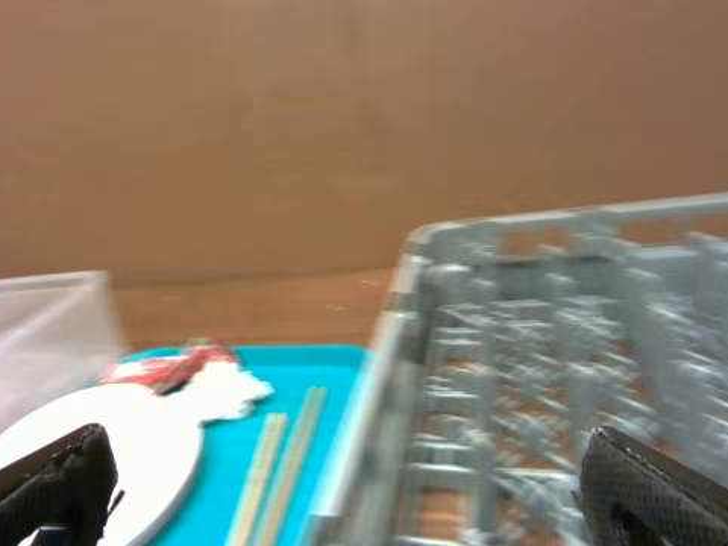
**distance camera the spot at (134, 254)
Report lengths in centimetres.**
The distance from the camera to the spot at (134, 254) is 75.4 cm.

**Does the camera see the spot at (34, 370) from a shorter distance than the spot at (199, 43)?**
yes

**Tell me how far into the scene the spot at (417, 504) sits, measured from the camera. Report lengths in centimetres.**
The camera is separated from the spot at (417, 504) by 30.2 cm.

**Tell me the distance from the viewpoint to the spot at (469, 343). Report lengths in centimetres.**
From the lens, the spot at (469, 343) is about 43.4 cm away.

**Check whether the distance from the camera to the spot at (325, 520) exceeds 9.3 cm.**
yes

**Please tell me the depth of the spot at (284, 135) as seen from the camera. Report lengths in centimetres.**
The z-distance from the camera to the spot at (284, 135) is 60.6 cm.

